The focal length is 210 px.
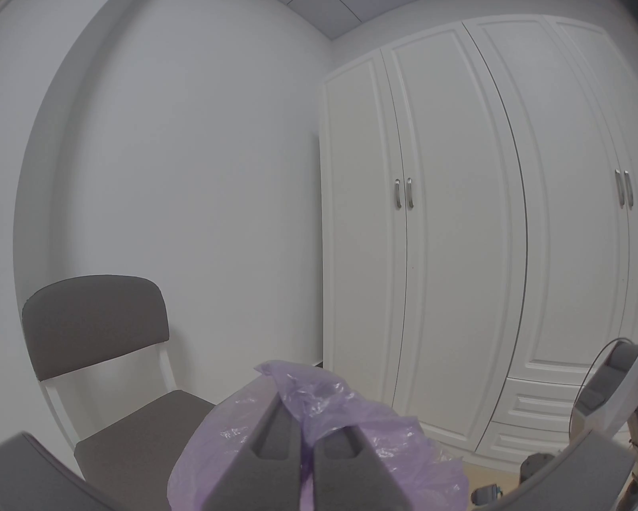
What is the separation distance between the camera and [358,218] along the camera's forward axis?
0.86 m

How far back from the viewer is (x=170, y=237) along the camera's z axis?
2.131 feet

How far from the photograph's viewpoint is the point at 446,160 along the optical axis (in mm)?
619

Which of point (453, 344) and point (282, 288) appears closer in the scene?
point (453, 344)

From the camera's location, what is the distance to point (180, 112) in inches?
25.39

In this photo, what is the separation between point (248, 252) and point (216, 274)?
183 mm

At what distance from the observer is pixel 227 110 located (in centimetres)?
81.2

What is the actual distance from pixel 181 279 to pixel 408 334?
2.920 ft

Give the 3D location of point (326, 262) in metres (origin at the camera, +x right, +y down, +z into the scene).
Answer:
(0.037, 0.031, 0.979)

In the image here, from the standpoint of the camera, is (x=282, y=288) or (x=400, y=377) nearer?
(x=400, y=377)

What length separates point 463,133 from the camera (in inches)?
22.33

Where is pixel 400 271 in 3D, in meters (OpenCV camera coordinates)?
(0.304, 0.056, 0.747)

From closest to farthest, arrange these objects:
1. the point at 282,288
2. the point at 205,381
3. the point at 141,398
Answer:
the point at 141,398, the point at 205,381, the point at 282,288

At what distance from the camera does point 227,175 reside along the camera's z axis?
2.728 feet

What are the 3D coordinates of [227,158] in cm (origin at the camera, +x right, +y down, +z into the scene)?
(-40.1, -43.9, 82.9)

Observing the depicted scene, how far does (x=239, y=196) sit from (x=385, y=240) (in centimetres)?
65.4

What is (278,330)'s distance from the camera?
103.6cm

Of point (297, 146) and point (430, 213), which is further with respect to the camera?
point (297, 146)

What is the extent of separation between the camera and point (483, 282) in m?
0.56

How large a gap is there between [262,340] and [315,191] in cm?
92.4

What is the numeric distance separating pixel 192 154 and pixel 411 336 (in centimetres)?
112.1

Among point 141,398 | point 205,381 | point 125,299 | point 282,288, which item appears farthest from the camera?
point 282,288

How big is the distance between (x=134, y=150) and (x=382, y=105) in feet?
3.21
